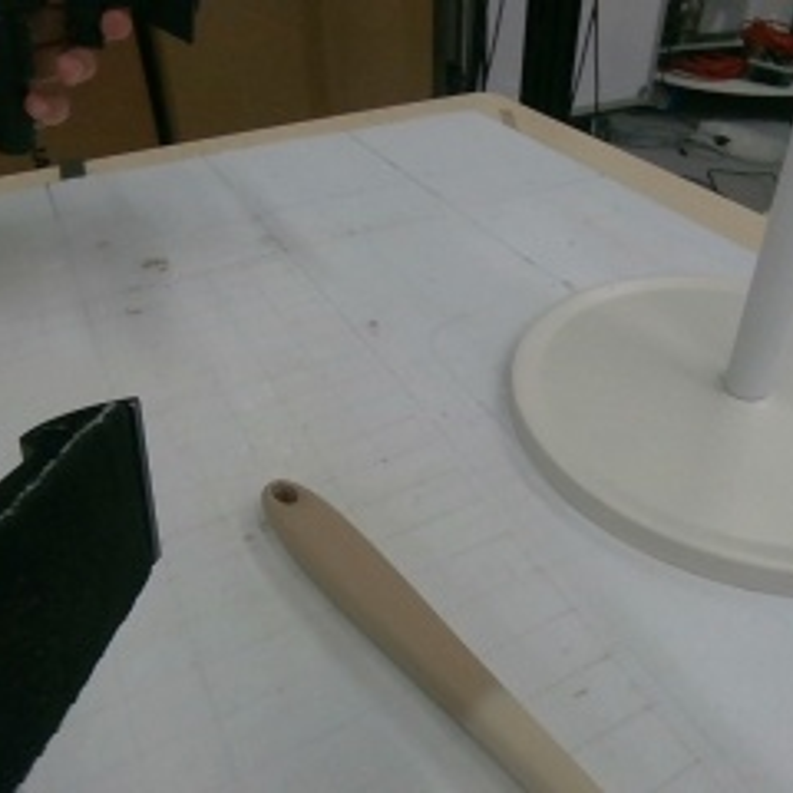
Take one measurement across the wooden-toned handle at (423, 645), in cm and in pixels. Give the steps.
Physical span: about 1.8 cm
Edges: (403, 666), (445, 624)
Span in pixels = sqrt((445 - 403)^2 + (666 - 624)^2) = 59 px
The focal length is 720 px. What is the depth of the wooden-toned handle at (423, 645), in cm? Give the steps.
Distance = focal length * physical span / span in pixels = 720 * 1.8 / 59 = 22.0 cm
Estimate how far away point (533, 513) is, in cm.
27.6
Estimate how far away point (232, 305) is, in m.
0.407
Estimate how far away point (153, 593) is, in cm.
25.0
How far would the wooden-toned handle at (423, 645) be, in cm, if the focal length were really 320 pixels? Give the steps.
Distance = focal length * physical span / span in pixels = 320 * 1.8 / 59 = 9.8 cm
